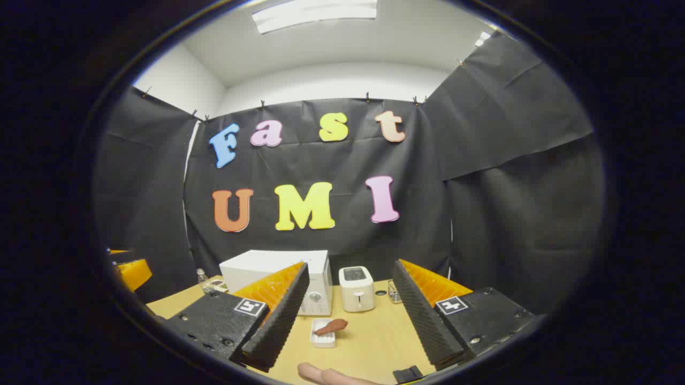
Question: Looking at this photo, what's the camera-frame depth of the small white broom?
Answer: This image doesn't seem to have a small white broom in it.

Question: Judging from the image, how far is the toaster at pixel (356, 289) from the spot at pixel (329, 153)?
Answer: approx. 0.884 meters

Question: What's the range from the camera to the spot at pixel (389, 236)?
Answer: approx. 0.999 meters

